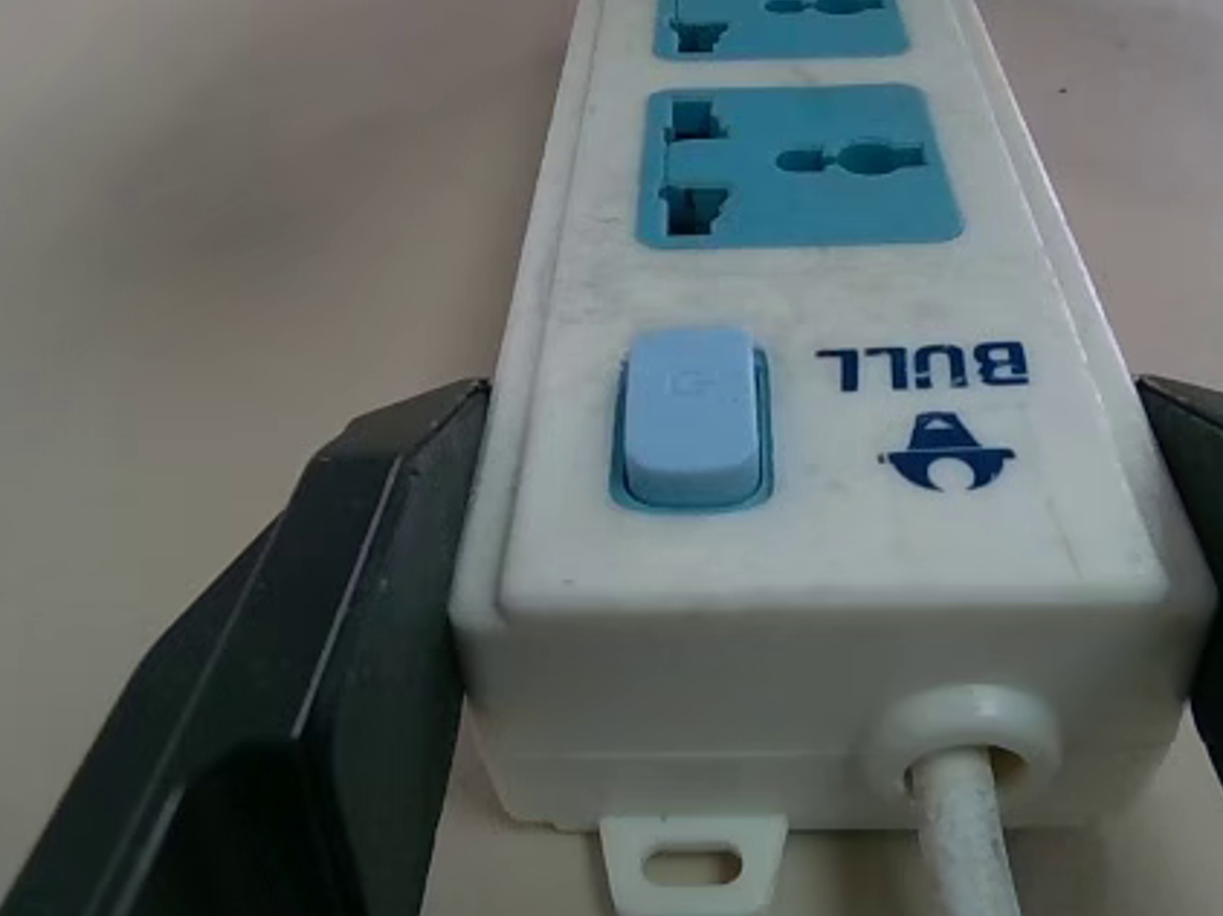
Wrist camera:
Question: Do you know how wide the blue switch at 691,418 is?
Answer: ~0.4 in

